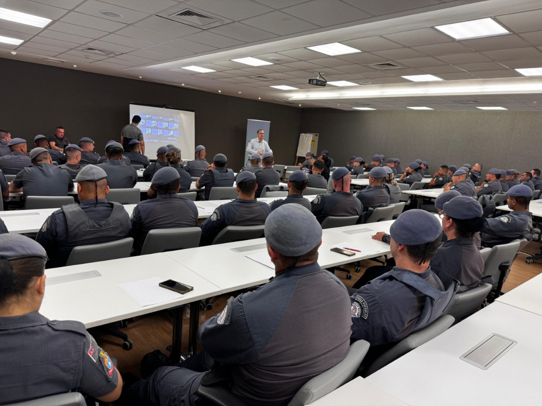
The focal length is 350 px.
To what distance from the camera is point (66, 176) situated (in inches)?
170

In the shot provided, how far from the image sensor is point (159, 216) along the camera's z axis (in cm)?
291

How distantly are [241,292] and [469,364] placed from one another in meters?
2.58

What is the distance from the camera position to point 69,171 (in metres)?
5.20

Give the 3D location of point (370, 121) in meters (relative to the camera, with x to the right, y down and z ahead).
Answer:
(4.06, -3.32, 14.45)

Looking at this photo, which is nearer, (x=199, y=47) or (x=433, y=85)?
(x=199, y=47)

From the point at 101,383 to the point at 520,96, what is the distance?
9.61m

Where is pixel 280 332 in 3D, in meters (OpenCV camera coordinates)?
(0.03, 0.44, 1.19)

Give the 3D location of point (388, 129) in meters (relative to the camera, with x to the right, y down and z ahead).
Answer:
(4.61, -2.88, 13.89)

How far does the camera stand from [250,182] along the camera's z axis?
10.8 ft

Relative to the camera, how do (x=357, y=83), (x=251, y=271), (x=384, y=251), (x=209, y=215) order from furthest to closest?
1. (x=357, y=83)
2. (x=209, y=215)
3. (x=384, y=251)
4. (x=251, y=271)

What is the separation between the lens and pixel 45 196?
159 inches

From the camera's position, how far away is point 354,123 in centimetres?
1498

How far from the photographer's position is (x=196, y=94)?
13148 millimetres

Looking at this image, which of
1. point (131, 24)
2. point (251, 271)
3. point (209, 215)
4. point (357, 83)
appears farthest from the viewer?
point (357, 83)

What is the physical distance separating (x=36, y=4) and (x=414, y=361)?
5.53m

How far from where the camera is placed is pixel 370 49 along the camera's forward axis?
526cm

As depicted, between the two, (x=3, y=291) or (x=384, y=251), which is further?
(x=384, y=251)

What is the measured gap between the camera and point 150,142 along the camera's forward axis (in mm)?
11859

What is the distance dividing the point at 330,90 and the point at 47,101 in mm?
8237

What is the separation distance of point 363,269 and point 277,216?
12.8 feet

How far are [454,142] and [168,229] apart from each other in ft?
39.5

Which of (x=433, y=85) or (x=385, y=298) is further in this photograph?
(x=433, y=85)
